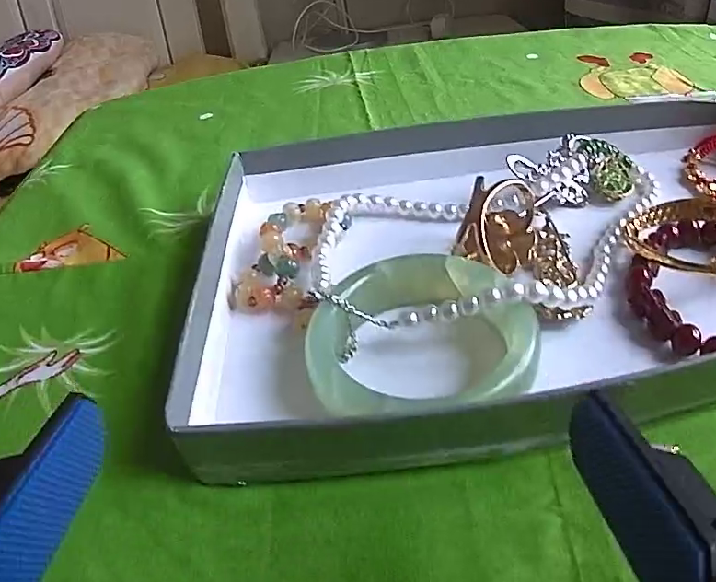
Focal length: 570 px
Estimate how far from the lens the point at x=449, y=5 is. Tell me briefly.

It's 1076 millimeters away.

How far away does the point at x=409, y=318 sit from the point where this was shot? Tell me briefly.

The point at x=409, y=318 sits about 195 millimeters away.

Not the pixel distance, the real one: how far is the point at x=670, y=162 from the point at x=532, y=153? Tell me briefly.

Looks like 82 millimeters.

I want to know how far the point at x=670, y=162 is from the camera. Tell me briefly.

That's 275 millimeters.

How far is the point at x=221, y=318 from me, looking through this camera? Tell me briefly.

Around 217 millimeters.

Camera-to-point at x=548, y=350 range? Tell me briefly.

About 194 millimeters.

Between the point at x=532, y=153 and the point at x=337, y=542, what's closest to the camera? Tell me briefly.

The closer one is the point at x=337, y=542.

